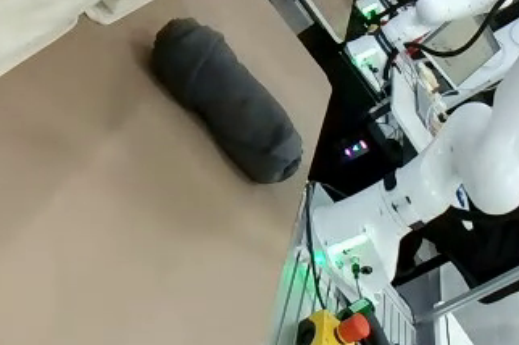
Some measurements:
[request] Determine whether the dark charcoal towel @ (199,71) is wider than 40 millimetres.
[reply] Yes.
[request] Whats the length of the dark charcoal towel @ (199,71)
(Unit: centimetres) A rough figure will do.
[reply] 21
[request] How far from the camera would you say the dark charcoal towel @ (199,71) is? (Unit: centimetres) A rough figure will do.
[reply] 59
